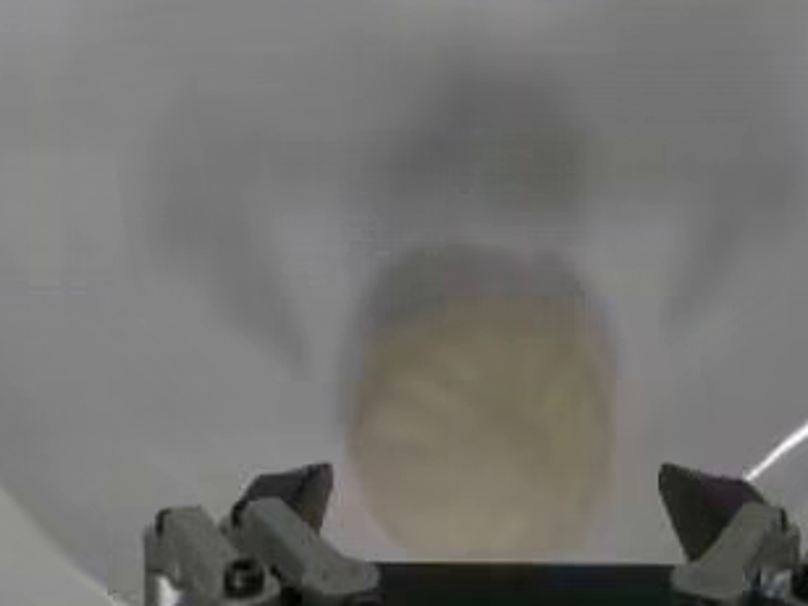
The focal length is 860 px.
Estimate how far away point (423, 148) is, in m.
0.271
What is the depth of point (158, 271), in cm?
25.8
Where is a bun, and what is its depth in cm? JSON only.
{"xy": [484, 415], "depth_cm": 27.7}
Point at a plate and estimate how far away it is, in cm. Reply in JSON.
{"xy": [82, 187], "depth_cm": 25.2}
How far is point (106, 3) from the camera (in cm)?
24.7
